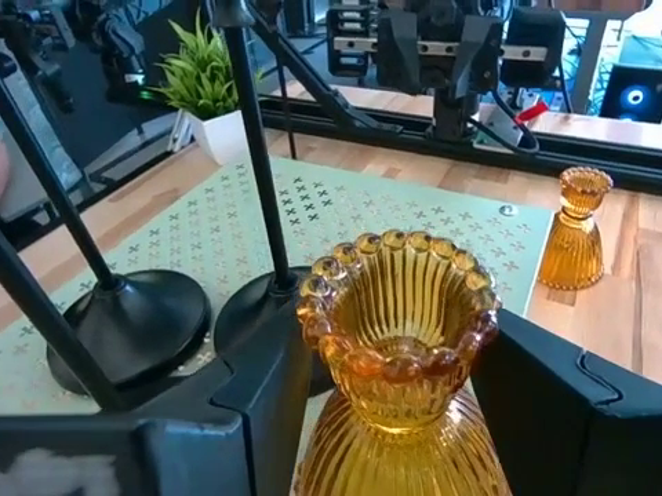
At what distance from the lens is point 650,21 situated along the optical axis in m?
2.465

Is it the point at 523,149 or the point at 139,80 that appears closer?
the point at 523,149

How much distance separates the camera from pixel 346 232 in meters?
0.250

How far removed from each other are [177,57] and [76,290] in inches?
15.47

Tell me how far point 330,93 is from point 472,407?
1.854ft

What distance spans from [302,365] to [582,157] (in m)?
0.536

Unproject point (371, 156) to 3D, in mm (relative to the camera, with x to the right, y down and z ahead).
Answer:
(54, -121, 592)

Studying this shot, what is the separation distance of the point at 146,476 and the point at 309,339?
0.171 feet

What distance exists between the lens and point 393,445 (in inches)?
4.01

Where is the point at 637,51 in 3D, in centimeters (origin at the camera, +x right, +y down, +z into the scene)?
(137.8, -88.3, 192.2)

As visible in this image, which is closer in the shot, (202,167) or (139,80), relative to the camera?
(202,167)

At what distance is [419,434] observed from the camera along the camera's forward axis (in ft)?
0.323

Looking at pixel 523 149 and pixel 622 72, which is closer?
pixel 523 149

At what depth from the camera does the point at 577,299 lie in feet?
1.213

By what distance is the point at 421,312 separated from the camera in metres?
0.103

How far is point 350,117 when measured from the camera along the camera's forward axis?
2.017ft

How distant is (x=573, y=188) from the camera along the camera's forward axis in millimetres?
348
